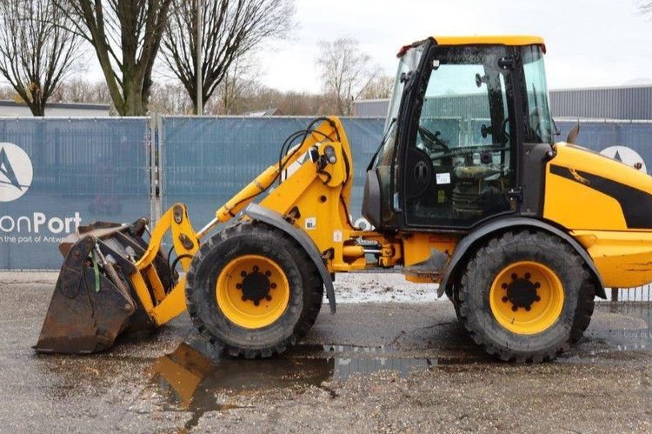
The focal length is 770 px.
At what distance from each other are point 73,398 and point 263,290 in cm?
171

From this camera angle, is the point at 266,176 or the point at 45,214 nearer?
the point at 266,176

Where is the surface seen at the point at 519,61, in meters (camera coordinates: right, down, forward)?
(1.56, -1.25, 6.18)

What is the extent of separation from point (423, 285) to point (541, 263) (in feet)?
11.4

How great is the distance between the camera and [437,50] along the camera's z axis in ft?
20.4

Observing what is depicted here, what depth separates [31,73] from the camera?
33.8 m

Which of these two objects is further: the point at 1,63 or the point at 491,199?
the point at 1,63

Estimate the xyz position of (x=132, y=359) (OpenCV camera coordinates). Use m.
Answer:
(-1.56, 1.15, 6.31)

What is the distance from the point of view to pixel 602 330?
23.9 ft

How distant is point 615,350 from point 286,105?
46618 millimetres

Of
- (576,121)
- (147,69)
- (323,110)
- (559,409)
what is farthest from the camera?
(323,110)

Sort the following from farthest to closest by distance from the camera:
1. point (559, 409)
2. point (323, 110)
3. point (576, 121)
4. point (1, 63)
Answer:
point (323, 110)
point (1, 63)
point (576, 121)
point (559, 409)

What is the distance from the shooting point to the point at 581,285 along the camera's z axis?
20.0 ft

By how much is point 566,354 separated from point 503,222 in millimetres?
1263

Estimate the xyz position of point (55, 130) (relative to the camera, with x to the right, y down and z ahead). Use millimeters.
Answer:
(-3294, -1059, 9431)

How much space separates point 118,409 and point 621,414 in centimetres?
331

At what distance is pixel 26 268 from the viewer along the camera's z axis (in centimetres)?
950

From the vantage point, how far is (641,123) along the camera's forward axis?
9285mm

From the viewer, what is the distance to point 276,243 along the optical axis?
6247 millimetres

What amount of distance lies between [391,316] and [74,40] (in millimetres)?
29891

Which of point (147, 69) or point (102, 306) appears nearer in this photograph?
point (102, 306)

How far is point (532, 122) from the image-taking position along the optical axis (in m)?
6.25

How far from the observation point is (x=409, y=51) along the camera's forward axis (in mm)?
6659
